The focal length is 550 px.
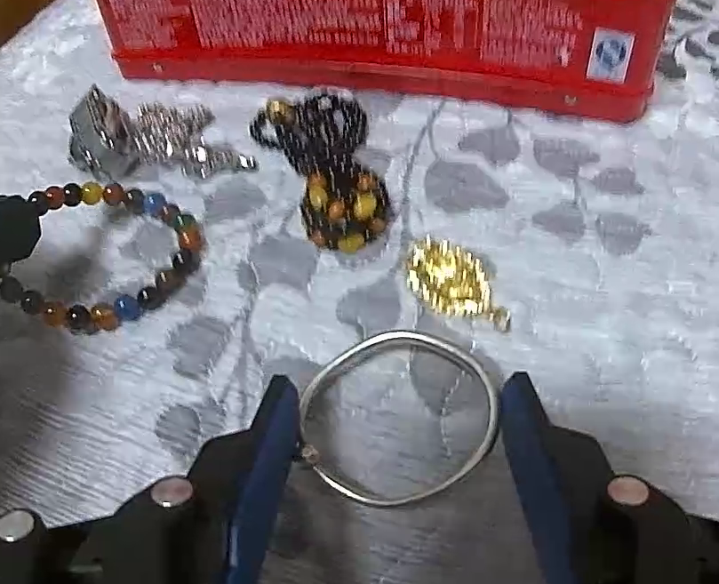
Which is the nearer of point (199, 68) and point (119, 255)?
point (119, 255)

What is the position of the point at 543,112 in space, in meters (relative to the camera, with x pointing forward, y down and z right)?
(0.197, -0.070, 0.071)

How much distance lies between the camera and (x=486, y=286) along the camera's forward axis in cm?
15.2

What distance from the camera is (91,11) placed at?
297mm

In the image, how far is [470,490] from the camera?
0.12 metres

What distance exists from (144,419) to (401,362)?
72 mm

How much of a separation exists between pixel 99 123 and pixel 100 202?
1.33 inches

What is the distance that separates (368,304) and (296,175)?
0.195 feet

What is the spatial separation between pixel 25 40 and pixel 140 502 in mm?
348

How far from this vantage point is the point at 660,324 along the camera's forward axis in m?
0.14

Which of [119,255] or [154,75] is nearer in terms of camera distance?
[119,255]

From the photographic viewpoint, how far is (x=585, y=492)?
73 mm

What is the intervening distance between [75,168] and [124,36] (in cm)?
6.6

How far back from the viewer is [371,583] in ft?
0.37

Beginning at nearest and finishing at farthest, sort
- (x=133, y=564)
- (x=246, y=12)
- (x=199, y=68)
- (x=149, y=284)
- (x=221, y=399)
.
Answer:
1. (x=133, y=564)
2. (x=221, y=399)
3. (x=149, y=284)
4. (x=246, y=12)
5. (x=199, y=68)

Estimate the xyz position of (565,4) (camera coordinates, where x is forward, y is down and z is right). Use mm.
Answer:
(156, -96, 69)

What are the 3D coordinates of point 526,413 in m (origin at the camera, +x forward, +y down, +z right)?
(0.097, 0.023, 0.031)

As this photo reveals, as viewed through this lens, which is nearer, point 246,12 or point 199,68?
point 246,12

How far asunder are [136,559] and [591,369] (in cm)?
11.8

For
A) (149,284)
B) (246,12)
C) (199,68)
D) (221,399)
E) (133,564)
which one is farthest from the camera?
(199,68)

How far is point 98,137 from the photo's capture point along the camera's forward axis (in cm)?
19.1

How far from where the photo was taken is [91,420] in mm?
140

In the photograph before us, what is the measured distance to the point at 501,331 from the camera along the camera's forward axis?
145mm
